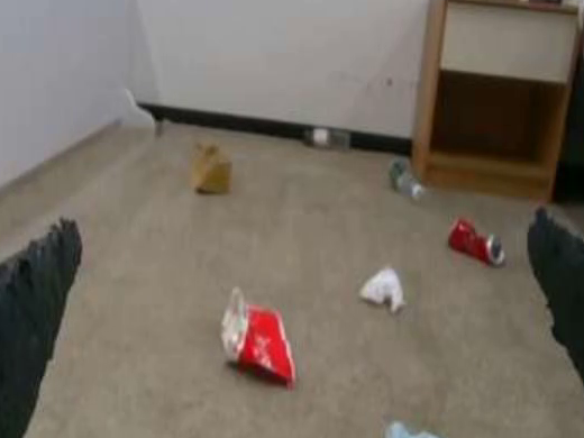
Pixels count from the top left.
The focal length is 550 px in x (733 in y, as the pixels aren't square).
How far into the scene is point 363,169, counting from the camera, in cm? 182 centimetres
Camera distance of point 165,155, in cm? 174 centimetres
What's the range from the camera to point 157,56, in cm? 206 centimetres
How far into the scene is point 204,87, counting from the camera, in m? 2.06 metres
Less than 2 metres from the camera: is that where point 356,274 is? Yes
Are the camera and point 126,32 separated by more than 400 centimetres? No
